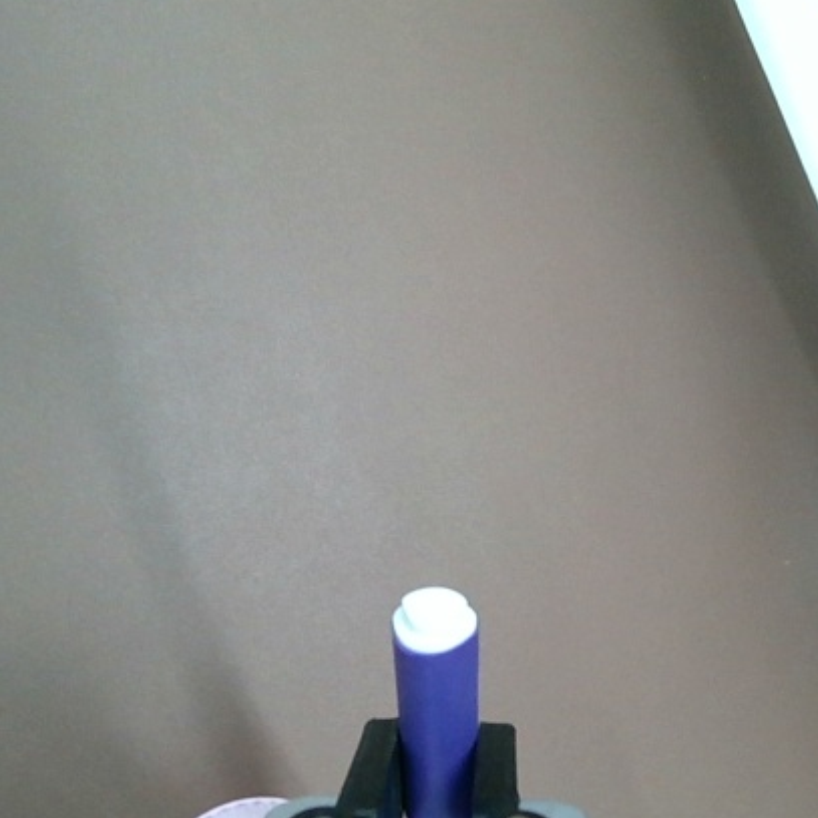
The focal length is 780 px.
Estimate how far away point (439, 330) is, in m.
0.359
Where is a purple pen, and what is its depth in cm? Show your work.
Position in the image: (433, 624)
Edges: (404, 768), (471, 768)
Size in the image = 471 − 404 = 67 px
True size ≈ 1.2 cm
Distance from the camera = focal length × true size ÷ size in the image = 780 × 1.2 ÷ 67 = 14.0 cm
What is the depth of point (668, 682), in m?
0.363
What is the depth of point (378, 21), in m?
0.381
